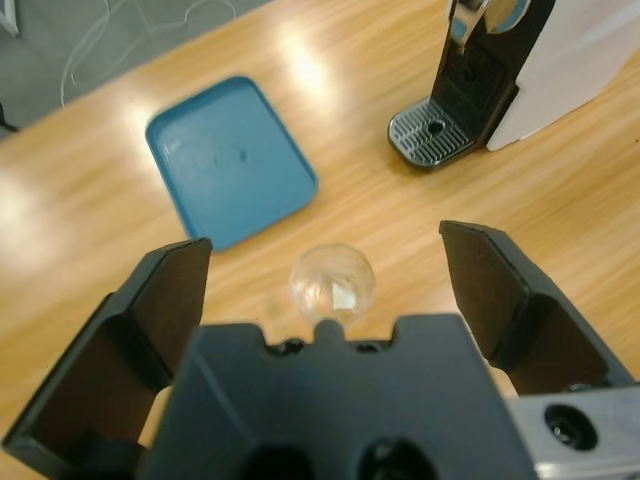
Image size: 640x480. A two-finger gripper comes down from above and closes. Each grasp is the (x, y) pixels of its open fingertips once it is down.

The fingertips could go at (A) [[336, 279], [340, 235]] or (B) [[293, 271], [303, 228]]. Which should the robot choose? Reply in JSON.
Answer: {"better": "A", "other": "finger_hits_object"}

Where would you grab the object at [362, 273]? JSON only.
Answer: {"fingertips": [[337, 279], [345, 236]]}

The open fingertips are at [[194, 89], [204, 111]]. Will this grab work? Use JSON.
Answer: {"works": true}

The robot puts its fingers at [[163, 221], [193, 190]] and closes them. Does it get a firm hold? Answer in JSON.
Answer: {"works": true}

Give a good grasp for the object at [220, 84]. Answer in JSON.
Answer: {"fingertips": [[161, 193], [180, 183]]}

